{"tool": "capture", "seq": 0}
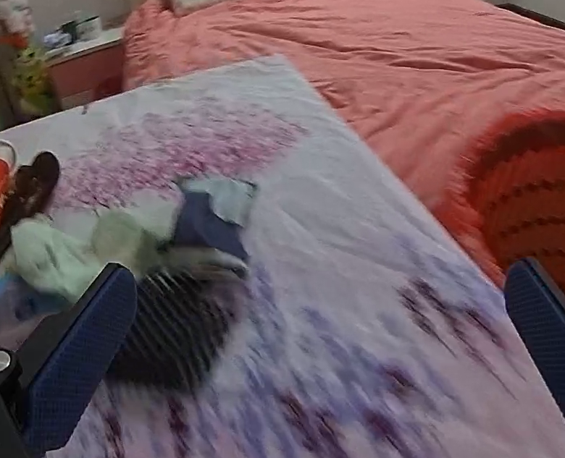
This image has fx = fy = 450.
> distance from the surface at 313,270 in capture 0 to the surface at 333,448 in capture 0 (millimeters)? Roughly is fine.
About 115 mm.
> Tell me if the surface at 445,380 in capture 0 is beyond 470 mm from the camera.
Nope
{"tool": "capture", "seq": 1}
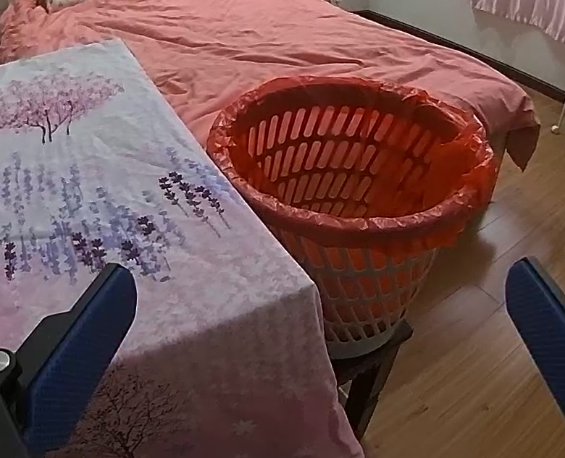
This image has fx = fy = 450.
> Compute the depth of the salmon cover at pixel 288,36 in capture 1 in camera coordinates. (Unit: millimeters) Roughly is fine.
1447 mm, roughly.
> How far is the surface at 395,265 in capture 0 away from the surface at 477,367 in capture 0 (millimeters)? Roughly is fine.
Close to 83 mm.
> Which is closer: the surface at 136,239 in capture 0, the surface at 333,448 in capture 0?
The surface at 333,448 in capture 0.
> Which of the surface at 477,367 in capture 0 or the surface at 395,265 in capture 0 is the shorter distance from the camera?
The surface at 477,367 in capture 0 is closer to the camera.
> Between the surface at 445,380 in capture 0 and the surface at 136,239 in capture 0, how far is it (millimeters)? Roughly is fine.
Roughly 208 mm.
